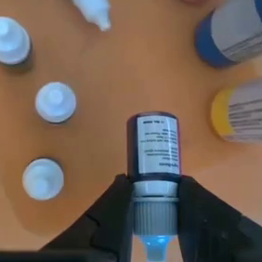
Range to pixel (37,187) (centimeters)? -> 13.0 centimeters.
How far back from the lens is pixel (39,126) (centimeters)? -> 16.4 centimeters.
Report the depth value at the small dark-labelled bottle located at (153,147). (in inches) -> 3.9 inches.
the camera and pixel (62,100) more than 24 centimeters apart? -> No.
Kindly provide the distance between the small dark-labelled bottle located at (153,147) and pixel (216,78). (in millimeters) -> 107 millimeters.
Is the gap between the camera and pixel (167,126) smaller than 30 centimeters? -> Yes.
